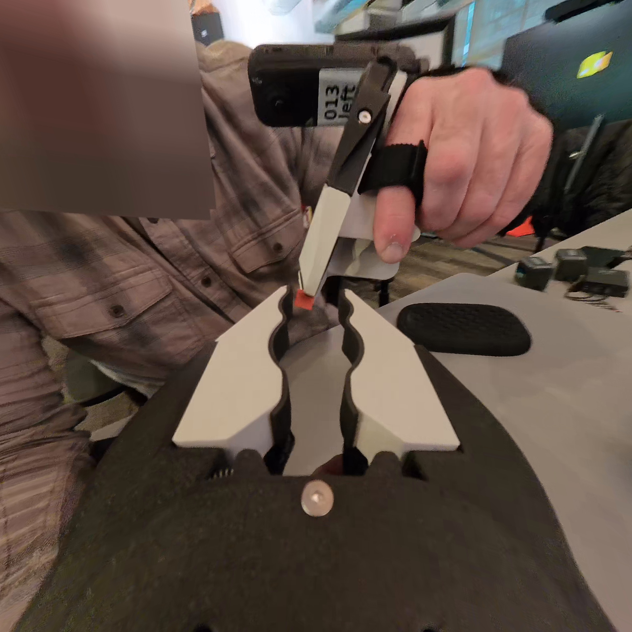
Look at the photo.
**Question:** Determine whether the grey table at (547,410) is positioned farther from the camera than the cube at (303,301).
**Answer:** yes

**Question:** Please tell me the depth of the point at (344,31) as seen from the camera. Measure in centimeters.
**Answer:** 426.4 cm

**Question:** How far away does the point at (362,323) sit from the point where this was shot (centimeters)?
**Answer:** 10.4 cm

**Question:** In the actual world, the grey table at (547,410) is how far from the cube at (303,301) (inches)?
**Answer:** 12.5 in

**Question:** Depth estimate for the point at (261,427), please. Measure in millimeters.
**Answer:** 68 mm

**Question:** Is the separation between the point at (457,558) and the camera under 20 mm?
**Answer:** no

